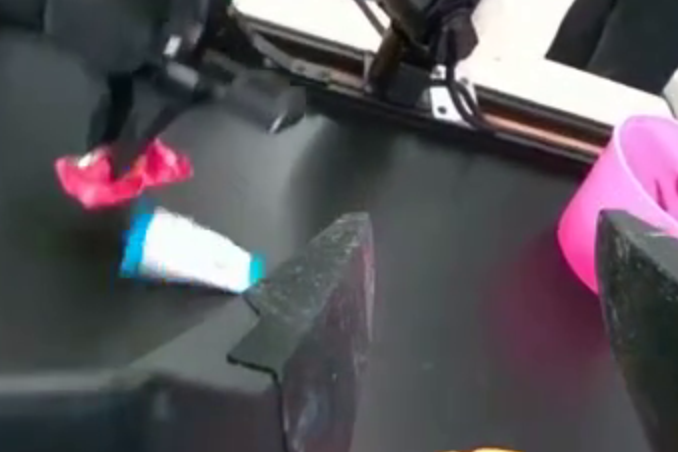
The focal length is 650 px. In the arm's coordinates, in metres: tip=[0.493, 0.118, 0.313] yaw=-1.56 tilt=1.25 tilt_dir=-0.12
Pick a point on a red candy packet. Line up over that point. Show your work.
Red candy packet: pixel (163, 169)
Where the gripper would land: below the picture
Error right in the picture ≈ -0.088 m
Error up in the picture ≈ 0.237 m
Picture right, in the arm's axes = (cos(yaw), sin(yaw)) = (cos(-1.56), sin(-1.56)) = (0.011, -1.000)
Picture up, in the arm's axes = (-sin(yaw), cos(yaw)) = (1.000, 0.011)
Move = error right × picture right + error up × picture up = -0.088 × (0.011, -1.000) + 0.237 × (1.000, 0.011) = (0.236, 0.091) m
New position = tip + move = (0.493, 0.118) + (0.236, 0.091) = (0.729, 0.209) m
Distance to move = √(0.236² + 0.091²) = 0.253 m
Lined up before the move (within 0.02 m)? 0.253 ≥ 0.02, so no
